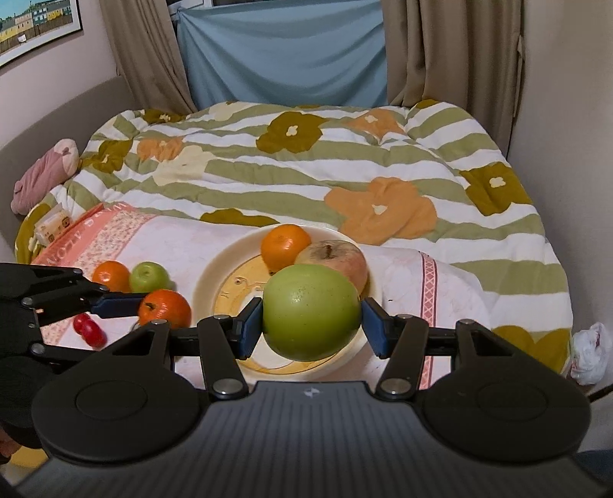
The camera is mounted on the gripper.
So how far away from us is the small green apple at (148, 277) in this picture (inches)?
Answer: 11.7 inches
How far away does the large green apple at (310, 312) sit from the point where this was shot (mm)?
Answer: 121 millimeters
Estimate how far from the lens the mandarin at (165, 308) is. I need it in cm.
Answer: 16.3 centimeters
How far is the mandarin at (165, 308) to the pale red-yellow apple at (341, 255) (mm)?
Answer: 158 millimeters
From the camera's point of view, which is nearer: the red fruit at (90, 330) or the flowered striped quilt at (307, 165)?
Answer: the red fruit
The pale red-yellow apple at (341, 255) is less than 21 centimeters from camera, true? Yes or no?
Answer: no
